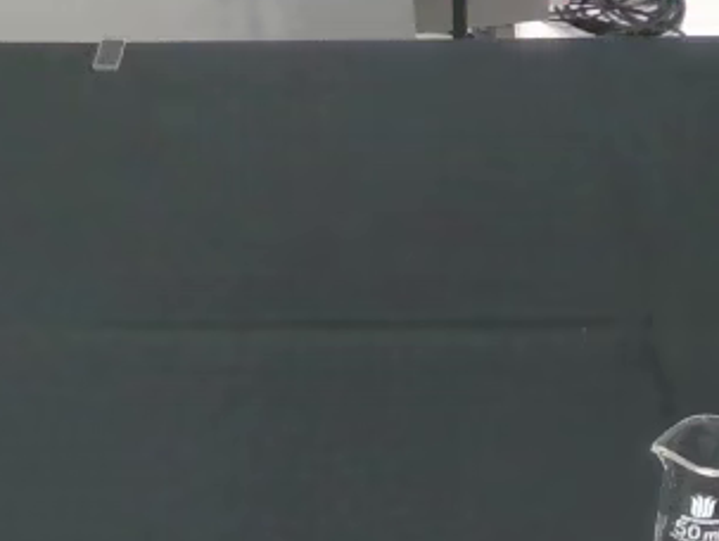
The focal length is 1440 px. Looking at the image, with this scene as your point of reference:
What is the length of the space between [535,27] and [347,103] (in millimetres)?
1586

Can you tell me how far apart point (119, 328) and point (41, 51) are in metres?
0.33

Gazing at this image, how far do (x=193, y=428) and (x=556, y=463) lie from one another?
185 mm

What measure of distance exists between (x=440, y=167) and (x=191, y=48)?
9.31 inches

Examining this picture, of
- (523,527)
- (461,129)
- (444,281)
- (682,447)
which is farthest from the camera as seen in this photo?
(461,129)

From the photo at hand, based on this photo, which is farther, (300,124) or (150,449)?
(300,124)

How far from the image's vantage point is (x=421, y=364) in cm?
77.5

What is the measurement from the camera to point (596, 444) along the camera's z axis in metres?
0.72

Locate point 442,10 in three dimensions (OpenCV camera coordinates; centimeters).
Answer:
(13.2, -40.8, 232.1)

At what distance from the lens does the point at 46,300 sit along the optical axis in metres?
0.83

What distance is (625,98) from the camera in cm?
100.1

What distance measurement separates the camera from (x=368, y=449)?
721 mm

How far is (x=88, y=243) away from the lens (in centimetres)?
87.2

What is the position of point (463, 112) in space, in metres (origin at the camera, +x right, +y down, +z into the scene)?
(0.071, -0.107, 0.989)

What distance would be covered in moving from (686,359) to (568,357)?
0.06 metres

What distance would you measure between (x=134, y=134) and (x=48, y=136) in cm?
5.5

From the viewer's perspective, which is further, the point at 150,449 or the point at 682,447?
the point at 150,449

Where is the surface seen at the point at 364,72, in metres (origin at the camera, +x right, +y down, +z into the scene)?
(0.004, -0.139, 1.036)

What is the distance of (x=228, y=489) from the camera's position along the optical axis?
70.0 centimetres

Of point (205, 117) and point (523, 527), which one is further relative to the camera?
point (205, 117)

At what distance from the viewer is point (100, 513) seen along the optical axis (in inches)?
27.11

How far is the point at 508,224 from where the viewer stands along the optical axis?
2.889 feet

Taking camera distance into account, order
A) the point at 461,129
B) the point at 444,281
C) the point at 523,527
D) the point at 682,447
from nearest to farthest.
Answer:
the point at 682,447 < the point at 523,527 < the point at 444,281 < the point at 461,129
